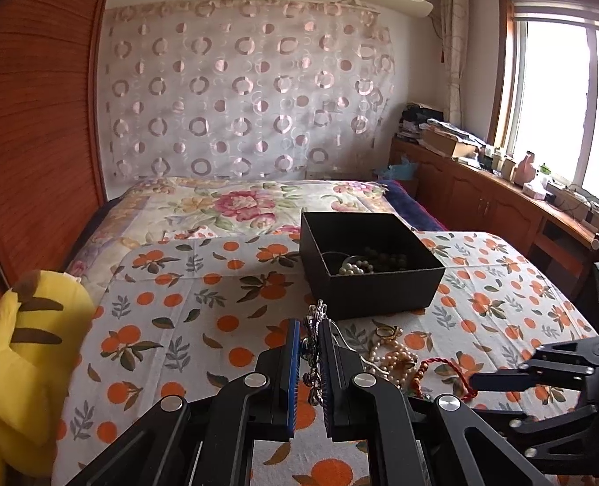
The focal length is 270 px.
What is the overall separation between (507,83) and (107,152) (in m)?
3.081

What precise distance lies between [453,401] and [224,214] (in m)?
1.068

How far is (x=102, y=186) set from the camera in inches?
39.47

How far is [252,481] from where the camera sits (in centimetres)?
12.1

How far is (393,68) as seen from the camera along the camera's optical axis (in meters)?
1.837

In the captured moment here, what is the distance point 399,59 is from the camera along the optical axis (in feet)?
5.929

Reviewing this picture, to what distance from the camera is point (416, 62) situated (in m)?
1.831

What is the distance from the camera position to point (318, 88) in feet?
6.049

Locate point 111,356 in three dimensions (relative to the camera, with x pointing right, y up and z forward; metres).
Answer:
(-0.173, -0.099, 0.188)

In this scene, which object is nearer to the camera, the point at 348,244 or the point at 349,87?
the point at 348,244

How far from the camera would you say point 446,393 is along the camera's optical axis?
0.182 m

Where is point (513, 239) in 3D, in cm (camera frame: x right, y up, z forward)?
(113.9, 3.8, 112.2)

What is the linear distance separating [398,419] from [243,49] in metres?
2.150

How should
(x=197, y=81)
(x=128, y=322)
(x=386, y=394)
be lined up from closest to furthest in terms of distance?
(x=386, y=394), (x=128, y=322), (x=197, y=81)

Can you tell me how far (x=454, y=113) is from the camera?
1.761 meters

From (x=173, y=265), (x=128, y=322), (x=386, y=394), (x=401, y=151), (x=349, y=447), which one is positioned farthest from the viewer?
(x=401, y=151)

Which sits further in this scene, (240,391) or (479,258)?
(479,258)

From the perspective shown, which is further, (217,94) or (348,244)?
(217,94)

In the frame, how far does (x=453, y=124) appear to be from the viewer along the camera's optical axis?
1794 millimetres

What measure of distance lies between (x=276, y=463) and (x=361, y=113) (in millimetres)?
2267

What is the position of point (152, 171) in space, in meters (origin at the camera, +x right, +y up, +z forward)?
(-1.150, 0.575, 1.858)

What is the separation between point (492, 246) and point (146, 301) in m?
0.563

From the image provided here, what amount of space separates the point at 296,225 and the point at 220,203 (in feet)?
1.233
